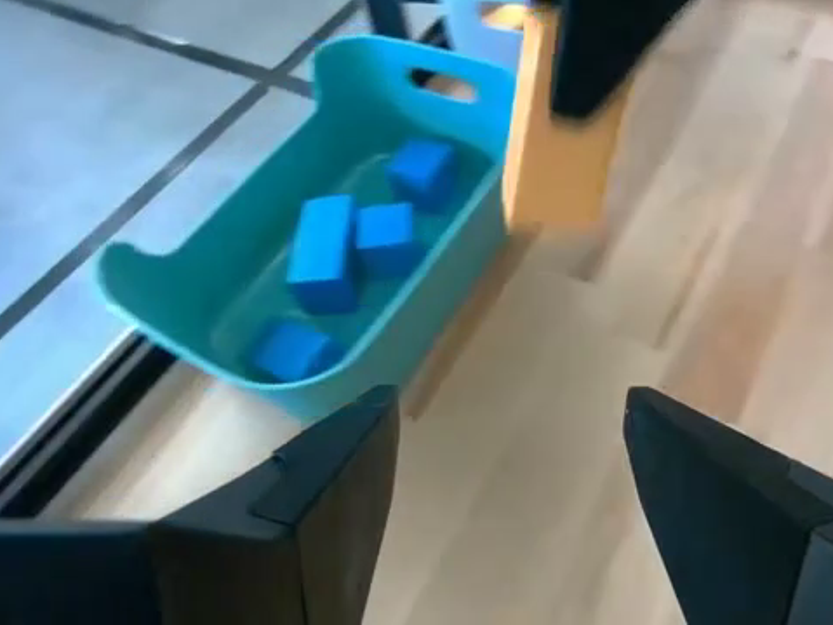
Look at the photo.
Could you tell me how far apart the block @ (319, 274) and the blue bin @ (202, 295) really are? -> It comes to 7.0 centimeters.
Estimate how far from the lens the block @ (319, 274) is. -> Maybe 28.8 centimeters.
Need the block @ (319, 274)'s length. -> Roughly 6.5 centimeters.
